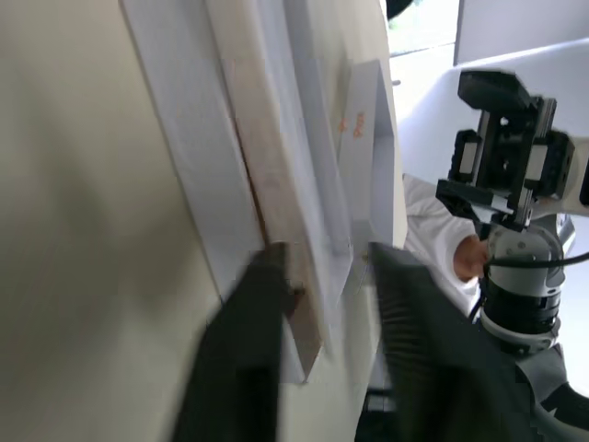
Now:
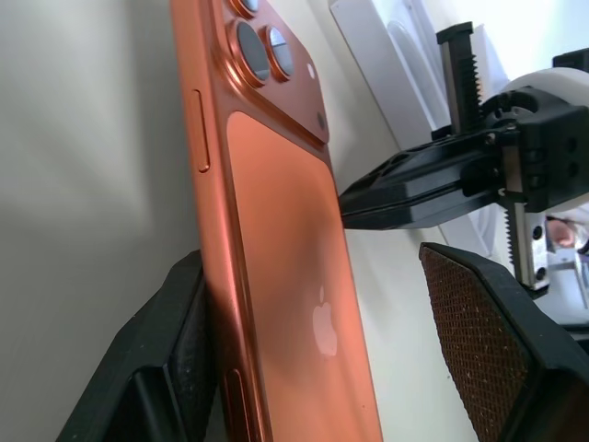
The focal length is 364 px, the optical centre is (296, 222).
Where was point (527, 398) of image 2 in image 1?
on the gripper
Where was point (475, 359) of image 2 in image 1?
on the gripper
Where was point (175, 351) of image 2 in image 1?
on the gripper
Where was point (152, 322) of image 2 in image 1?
on the gripper
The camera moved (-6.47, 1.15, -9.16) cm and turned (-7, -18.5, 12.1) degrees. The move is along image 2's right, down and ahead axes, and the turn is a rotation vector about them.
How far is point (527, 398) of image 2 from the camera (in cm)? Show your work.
Match in image 1: it moves with the camera, so can't triangulate
Depth by eye ≈ 5.8 cm
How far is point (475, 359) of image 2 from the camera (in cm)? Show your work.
Match in image 1: it moves with the camera, so can't triangulate
Depth by eye ≈ 7.4 cm
